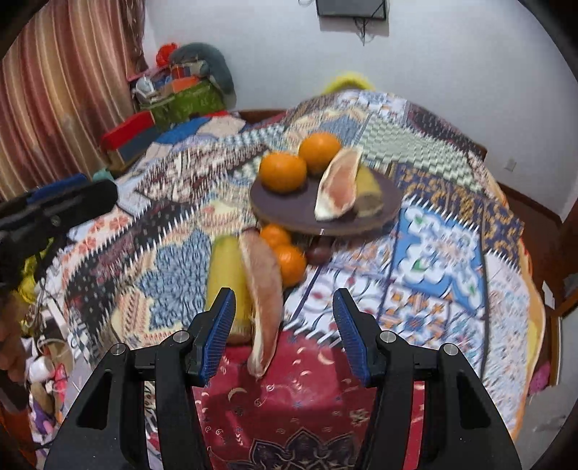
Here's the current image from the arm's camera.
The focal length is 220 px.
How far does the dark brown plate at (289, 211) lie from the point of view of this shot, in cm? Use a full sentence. The z-distance from the camera to the dark brown plate at (289, 211) is 26.5 cm.
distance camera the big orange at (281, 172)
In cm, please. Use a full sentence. From the viewpoint of this photo, the big orange at (281, 172) is 26.8 cm away.
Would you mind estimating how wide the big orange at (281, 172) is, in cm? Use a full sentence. From the image, the width of the big orange at (281, 172) is estimated at 6.2 cm.
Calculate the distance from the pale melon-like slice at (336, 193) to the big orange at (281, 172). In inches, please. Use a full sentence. A string stretched from the pale melon-like slice at (336, 193) to the big orange at (281, 172) would measure 2.9 in.
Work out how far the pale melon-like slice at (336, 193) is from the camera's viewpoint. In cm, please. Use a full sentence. The pale melon-like slice at (336, 193) has a depth from the camera of 23.9 cm.
